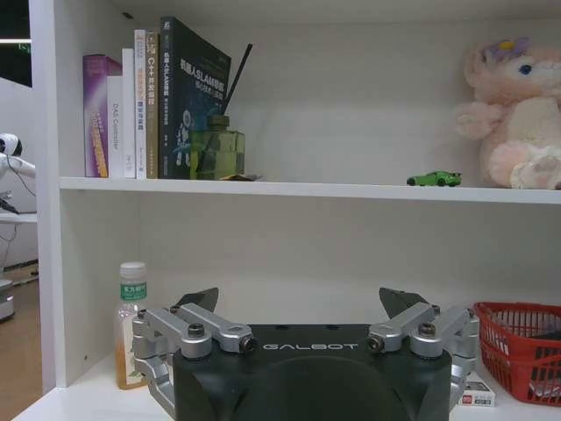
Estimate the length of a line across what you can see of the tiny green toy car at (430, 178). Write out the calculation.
Actual size ≈ 7.9 cm
Edges: (408, 178), (461, 178)
Apparent size = 461 - 408 = 53 px
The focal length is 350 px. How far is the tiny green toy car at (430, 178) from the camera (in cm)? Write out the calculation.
Distance from the camera = focal length · actual size / apparent size = 350 · 7.9 / 53 = 52.2 cm
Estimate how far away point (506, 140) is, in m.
0.567
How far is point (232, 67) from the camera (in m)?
0.721
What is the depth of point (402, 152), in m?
0.698
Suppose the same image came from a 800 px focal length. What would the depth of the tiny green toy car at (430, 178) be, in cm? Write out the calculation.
Distance from the camera = focal length · actual size / apparent size = 800 · 7.9 / 53 = 119.2 cm
